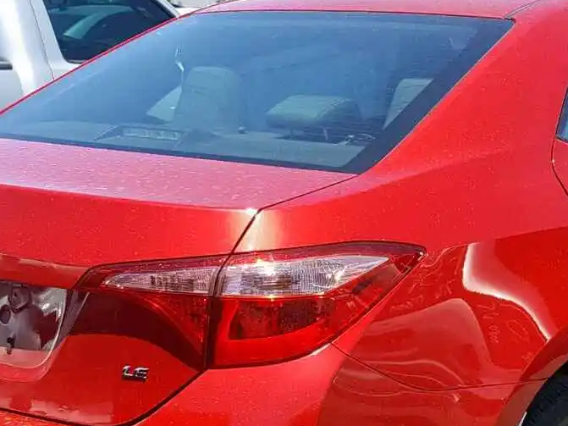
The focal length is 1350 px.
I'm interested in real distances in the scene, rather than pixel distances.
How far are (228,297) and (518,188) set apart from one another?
0.83 m

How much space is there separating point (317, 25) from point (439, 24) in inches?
14.9

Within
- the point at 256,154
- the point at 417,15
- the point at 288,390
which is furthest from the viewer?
the point at 417,15

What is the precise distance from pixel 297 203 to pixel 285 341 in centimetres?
29

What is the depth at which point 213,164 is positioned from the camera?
303 centimetres

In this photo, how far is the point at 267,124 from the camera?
3331 mm

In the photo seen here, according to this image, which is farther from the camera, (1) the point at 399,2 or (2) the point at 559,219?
(1) the point at 399,2

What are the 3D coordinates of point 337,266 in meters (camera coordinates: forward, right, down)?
(2.71, 0.11, 0.11)

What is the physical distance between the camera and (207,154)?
314 centimetres

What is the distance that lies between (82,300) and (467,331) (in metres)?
0.81

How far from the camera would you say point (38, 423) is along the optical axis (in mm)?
2851

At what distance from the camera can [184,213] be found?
2742 millimetres

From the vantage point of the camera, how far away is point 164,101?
363 centimetres

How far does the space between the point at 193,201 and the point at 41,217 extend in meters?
0.33

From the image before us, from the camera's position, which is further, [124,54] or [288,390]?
[124,54]

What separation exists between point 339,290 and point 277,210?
20 centimetres

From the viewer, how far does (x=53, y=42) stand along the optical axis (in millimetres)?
7176

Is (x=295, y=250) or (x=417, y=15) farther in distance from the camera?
(x=417, y=15)

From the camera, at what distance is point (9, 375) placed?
2918 mm

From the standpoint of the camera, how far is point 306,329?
266 cm

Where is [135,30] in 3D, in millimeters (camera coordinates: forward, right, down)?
(7861, -832, -1034)

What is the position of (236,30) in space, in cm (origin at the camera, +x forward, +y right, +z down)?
(396, -13, -52)

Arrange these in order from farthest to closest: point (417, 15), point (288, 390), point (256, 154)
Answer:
point (417, 15) → point (256, 154) → point (288, 390)
